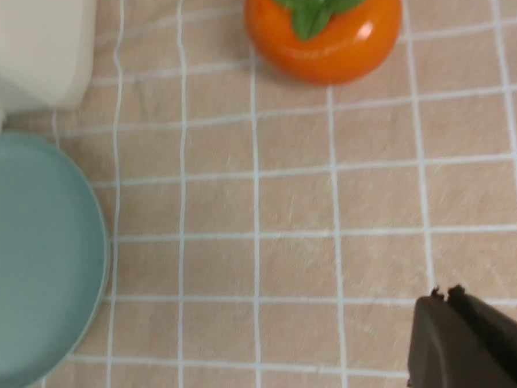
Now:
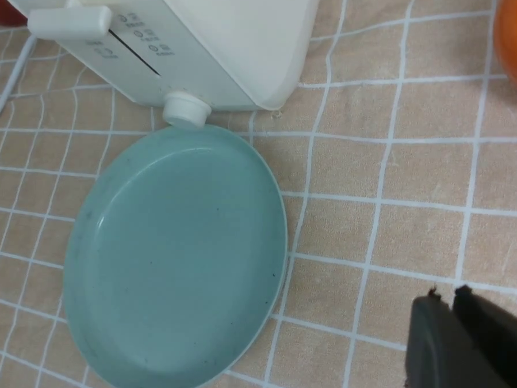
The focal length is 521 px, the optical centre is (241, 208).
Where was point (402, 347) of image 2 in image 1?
[222, 298]
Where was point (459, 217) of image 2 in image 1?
[250, 181]
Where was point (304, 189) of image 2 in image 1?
[115, 178]
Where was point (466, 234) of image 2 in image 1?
[255, 194]
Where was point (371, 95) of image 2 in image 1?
[161, 85]
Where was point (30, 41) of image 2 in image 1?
out of view
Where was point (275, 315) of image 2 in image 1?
[108, 297]
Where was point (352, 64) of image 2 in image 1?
[140, 58]
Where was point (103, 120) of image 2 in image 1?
out of view
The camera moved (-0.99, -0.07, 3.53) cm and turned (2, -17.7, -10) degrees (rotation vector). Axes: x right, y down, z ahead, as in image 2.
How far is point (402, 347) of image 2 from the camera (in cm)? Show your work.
Same point in image 1: (222, 298)
Lens distortion: small
Corrected for the turn = (222, 298) rotated by (-2, 17.7, 10) degrees = (368, 330)
Parallax in x = 368 - 402 = -34 px
Pixels from centre = 368 - 241 = 127 px
Depth = (focal length * move right - pixels from centre * move ahead) / parallax = (521 * (-0.99) - 127 * 3.53) / (-34) = (-515.79 - 448.31) / (-34) = -964.1 / (-34) = 28.4 cm
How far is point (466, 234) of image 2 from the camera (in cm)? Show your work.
Same point in image 1: (255, 194)
Lens distortion: small
Corrected for the turn = (255, 194) rotated by (-2, 17.7, 10) degrees = (423, 229)
Parallax in x = 423 - 466 = -43 px
Pixels from centre = 423 - 241 = 182 px
Depth = (focal length * move right - pixels from centre * move ahead) / parallax = (521 * (-0.99) - 182 * 3.53) / (-43) = (-515.79 - 642.46) / (-43) = -1158.25 / (-43) = 26.9 cm
